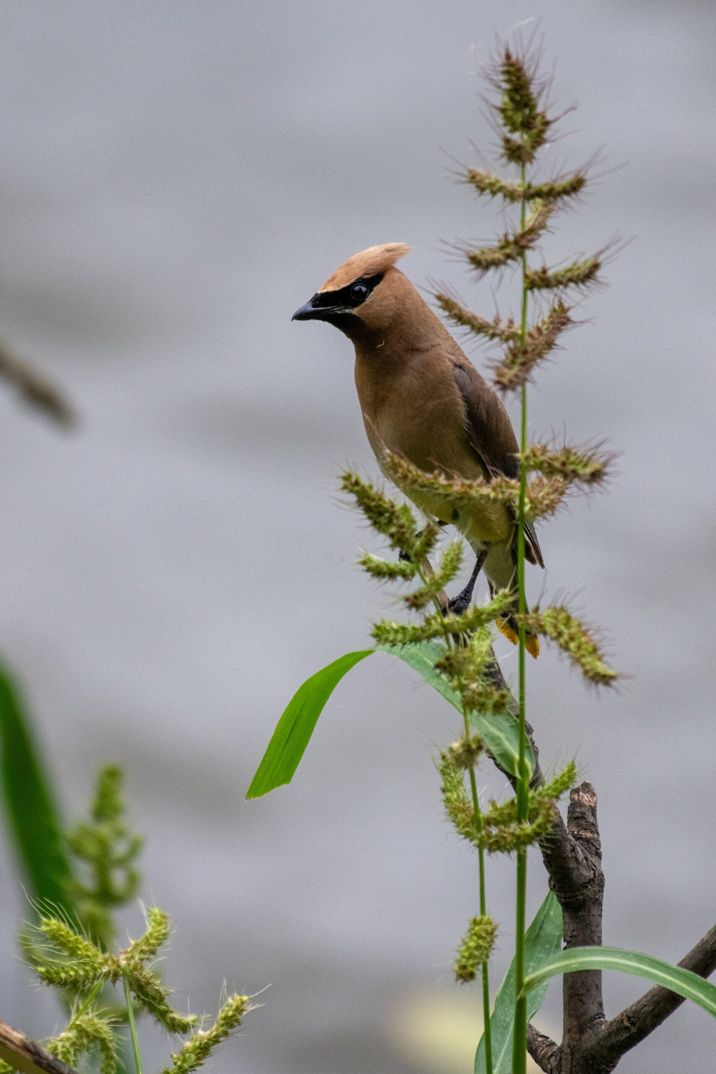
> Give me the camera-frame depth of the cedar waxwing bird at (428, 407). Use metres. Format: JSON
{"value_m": 0.55}
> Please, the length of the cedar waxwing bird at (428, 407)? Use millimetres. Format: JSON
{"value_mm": 147}
